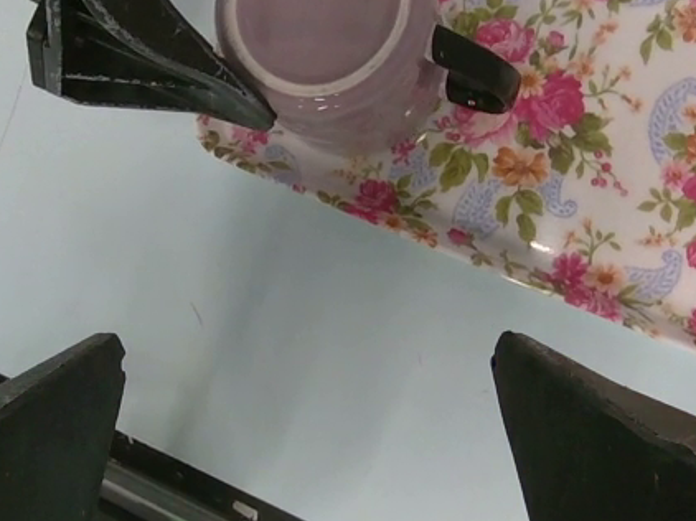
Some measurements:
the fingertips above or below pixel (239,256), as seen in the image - below
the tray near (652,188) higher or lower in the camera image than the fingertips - higher
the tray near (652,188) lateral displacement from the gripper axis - 155mm right
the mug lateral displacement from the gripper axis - 7mm right
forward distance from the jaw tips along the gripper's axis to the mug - 139mm
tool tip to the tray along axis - 132mm
